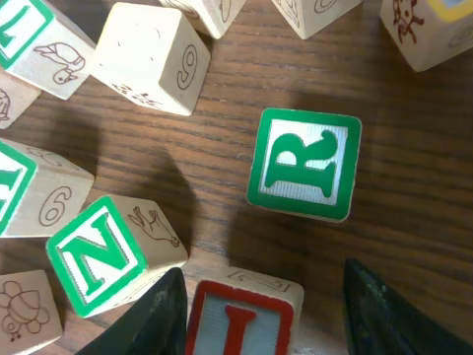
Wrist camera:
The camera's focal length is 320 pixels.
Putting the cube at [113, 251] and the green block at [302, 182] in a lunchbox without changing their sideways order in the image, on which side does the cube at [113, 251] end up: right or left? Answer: left
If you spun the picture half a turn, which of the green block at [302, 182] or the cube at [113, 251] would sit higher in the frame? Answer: the cube
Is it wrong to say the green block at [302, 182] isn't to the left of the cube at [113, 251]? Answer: no
